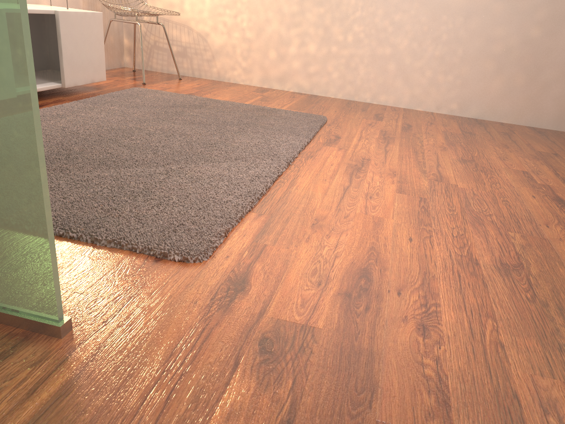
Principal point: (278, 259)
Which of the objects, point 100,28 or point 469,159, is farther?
point 100,28

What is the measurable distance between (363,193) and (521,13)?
244 cm

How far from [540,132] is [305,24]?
1.86 m

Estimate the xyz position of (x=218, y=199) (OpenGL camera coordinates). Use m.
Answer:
(-0.19, 0.19, -1.54)

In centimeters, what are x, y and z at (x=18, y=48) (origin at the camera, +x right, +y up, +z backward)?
(-36, 29, -68)

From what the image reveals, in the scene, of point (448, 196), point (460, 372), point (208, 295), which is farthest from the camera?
point (448, 196)

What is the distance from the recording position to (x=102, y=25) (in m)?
2.95

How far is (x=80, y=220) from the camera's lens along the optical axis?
1.30 metres

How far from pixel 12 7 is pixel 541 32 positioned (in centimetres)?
362

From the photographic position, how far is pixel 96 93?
2976mm

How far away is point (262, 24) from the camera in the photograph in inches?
146

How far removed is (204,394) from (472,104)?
3480mm

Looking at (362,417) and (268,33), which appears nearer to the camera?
(362,417)

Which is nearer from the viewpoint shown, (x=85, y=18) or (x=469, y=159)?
(x=469, y=159)

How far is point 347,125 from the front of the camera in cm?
290

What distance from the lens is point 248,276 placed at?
45.9 inches

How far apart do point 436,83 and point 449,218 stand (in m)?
2.32

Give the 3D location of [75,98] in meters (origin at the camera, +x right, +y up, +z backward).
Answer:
(-1.16, 0.91, -2.77)

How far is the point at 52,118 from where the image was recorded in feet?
7.35

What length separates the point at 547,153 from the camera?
2.78 meters

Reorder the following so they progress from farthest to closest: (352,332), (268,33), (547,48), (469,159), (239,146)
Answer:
1. (268,33)
2. (547,48)
3. (469,159)
4. (239,146)
5. (352,332)

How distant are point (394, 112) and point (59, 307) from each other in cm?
311

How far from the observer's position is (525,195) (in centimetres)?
201
